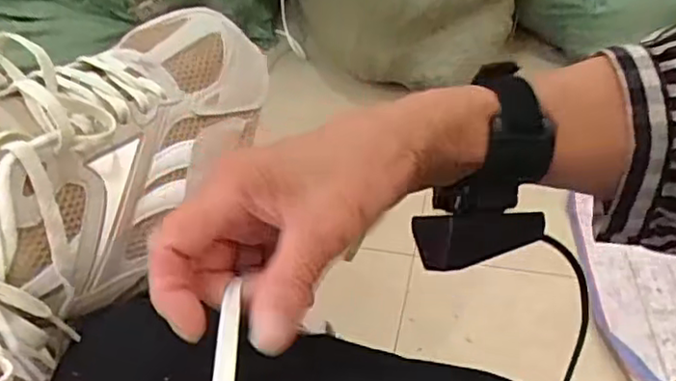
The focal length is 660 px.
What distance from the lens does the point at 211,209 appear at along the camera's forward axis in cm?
27.3

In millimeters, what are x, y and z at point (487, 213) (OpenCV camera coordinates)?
(77, 12, 333)

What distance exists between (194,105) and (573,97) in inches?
8.56

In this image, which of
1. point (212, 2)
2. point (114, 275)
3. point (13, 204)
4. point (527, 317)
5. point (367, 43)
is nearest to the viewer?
point (13, 204)

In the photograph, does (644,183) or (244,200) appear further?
(644,183)

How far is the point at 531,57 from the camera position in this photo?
45.14 inches

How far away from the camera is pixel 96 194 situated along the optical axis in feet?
1.141

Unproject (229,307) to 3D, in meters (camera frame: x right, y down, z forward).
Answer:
(-0.045, 0.049, 0.277)

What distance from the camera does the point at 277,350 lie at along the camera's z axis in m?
0.259

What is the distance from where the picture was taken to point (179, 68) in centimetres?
40.6

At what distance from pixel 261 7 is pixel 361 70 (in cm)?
32.6

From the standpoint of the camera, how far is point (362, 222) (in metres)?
0.266

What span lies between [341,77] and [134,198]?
0.921 m

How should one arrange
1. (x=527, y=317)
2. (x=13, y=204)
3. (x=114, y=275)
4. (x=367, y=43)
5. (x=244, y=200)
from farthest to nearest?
(x=367, y=43) → (x=527, y=317) → (x=114, y=275) → (x=13, y=204) → (x=244, y=200)

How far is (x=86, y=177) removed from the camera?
1.131 ft

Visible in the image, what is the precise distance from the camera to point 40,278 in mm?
326

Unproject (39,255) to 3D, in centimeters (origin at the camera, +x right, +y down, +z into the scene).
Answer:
(-14.3, 3.1, 32.4)

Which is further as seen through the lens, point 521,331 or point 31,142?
point 521,331

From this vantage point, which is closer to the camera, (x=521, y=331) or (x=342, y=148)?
(x=342, y=148)

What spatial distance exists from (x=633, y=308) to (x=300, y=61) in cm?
74.0

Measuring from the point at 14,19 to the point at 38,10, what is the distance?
5.2 cm

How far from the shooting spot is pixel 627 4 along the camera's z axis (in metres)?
1.018

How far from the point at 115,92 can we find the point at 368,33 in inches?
28.11
